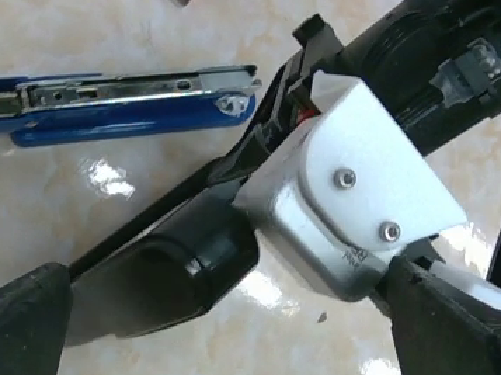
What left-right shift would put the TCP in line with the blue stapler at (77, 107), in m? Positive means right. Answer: -0.077
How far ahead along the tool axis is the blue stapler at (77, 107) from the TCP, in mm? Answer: 136
